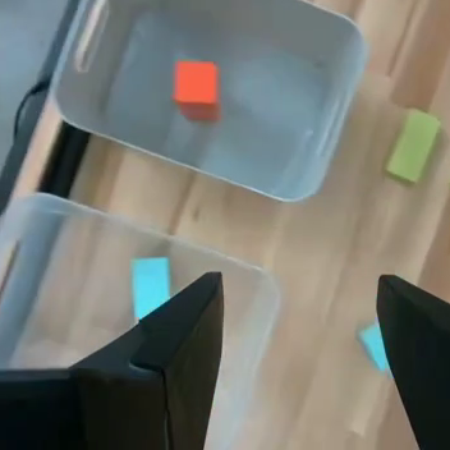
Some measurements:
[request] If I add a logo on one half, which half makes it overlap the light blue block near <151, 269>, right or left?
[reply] left
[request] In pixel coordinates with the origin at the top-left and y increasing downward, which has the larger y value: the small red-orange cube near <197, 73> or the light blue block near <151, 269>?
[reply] the light blue block
